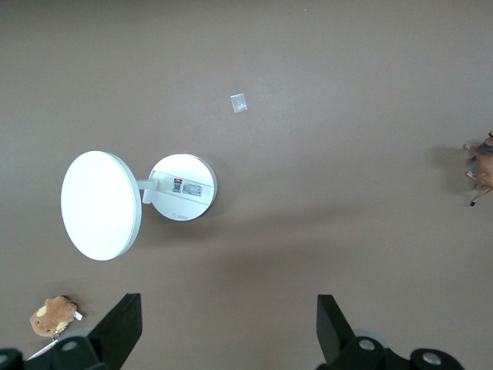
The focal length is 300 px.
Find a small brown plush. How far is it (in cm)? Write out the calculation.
Pixel: (51, 316)
Endpoints: (44, 305), (64, 329)
Apparent size = √((64 - 44)² + (329 - 305)²) = 31 px
True size ≈ 6.0 cm
Depth = focal length × true size / apparent size = 300 × 6.0 / 31 = 58.1 cm
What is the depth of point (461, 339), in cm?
56.2
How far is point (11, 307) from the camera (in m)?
0.592
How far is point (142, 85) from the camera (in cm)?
53.1
